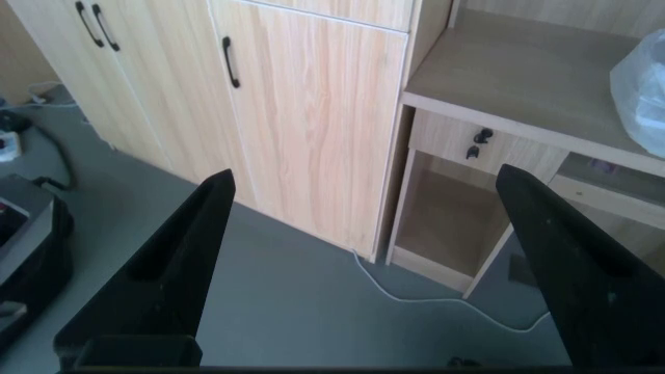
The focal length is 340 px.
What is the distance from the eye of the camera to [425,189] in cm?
121.8

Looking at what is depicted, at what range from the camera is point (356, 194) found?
92.8 cm

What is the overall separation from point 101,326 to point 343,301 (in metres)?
1.07

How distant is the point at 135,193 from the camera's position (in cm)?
131.0

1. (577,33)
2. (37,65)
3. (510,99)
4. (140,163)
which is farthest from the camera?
(37,65)

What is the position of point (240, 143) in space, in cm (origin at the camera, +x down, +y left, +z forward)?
(-15.0, 26.4, 98.5)

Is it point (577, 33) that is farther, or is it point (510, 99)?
point (577, 33)

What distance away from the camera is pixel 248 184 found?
111.7cm

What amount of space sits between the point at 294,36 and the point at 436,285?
86.5cm

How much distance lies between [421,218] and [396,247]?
0.470 ft

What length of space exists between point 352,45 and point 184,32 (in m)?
0.42

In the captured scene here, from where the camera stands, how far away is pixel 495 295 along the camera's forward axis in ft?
3.61

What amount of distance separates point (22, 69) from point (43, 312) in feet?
3.76

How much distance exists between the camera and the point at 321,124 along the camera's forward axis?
80.3cm

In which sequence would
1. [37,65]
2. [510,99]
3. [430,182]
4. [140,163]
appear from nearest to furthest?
[510,99], [430,182], [140,163], [37,65]

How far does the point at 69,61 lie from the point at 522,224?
1.39 metres

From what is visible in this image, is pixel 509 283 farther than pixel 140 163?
No

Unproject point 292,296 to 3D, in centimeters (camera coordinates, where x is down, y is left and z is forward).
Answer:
(32.4, 12.6, 109.7)

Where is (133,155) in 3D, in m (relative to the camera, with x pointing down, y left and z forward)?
(-0.162, 0.787, 1.348)

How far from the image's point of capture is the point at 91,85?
1.11 m

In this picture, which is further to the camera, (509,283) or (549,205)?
(509,283)

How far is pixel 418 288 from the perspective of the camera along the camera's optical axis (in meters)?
1.12

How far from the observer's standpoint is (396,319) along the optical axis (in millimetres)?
1054
